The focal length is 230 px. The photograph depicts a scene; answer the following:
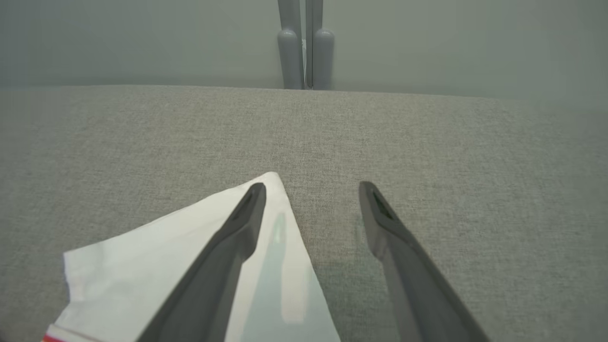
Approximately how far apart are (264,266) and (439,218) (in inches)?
4.81

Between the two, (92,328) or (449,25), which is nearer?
(92,328)

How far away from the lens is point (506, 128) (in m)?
0.207

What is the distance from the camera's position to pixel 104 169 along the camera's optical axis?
175 mm

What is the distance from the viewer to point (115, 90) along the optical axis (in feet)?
0.744

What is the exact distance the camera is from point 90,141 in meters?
0.189

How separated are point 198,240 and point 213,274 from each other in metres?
0.092

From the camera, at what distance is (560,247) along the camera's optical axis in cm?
15.4

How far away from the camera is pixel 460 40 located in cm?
40.8

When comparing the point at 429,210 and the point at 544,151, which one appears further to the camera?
the point at 544,151

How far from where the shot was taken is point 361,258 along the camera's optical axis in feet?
0.485

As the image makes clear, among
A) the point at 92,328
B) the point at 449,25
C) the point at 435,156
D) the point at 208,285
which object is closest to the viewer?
the point at 208,285

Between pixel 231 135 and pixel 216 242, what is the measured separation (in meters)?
0.134

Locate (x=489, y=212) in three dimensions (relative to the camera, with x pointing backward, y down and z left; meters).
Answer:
(-0.164, 0.030, -0.132)

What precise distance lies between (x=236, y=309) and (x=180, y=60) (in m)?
0.472

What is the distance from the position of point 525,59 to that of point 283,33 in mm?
444

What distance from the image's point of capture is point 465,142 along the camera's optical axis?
0.643ft

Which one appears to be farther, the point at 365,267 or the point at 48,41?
the point at 48,41

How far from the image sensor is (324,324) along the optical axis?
0.429 ft

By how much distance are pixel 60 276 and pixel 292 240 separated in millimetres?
147

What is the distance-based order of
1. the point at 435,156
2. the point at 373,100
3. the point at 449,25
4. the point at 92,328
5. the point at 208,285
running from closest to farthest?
the point at 208,285
the point at 92,328
the point at 435,156
the point at 373,100
the point at 449,25

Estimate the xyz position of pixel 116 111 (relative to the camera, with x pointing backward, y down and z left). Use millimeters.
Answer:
(-209, -54, 171)

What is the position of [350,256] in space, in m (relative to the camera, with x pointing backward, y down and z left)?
(-0.148, 0.054, -0.029)
